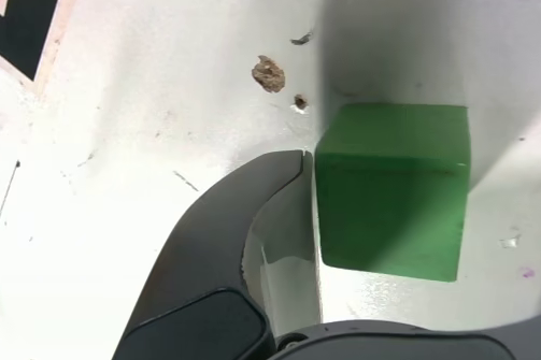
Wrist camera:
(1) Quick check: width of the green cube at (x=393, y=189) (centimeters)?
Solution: 3.7 centimeters or so.
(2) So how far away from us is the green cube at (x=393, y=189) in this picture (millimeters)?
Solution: That's 104 millimeters.
